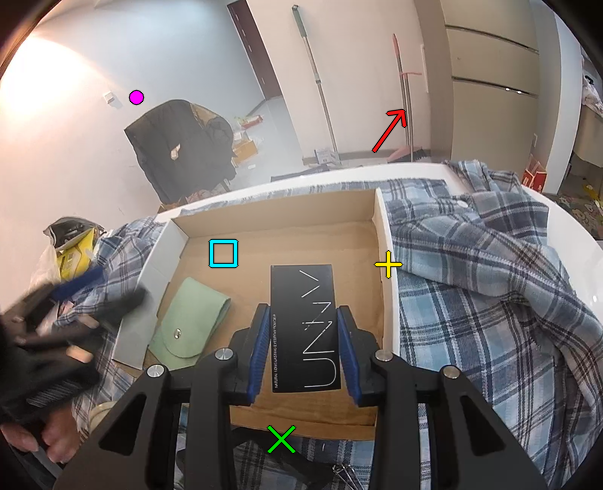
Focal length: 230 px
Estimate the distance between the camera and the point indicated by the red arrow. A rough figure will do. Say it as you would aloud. one thousand one hundred fifty-one millimetres
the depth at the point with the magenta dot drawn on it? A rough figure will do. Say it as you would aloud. one thousand three hundred ten millimetres
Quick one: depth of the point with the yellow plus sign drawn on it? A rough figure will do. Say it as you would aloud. one hundred forty-four millimetres
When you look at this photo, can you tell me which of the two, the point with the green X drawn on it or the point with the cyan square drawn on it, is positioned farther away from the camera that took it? the point with the cyan square drawn on it
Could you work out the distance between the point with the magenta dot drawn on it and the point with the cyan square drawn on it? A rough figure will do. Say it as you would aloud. two thousand two hundred four millimetres
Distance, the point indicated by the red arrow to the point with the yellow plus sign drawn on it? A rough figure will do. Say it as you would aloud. one thousand four hundred sixty-four millimetres
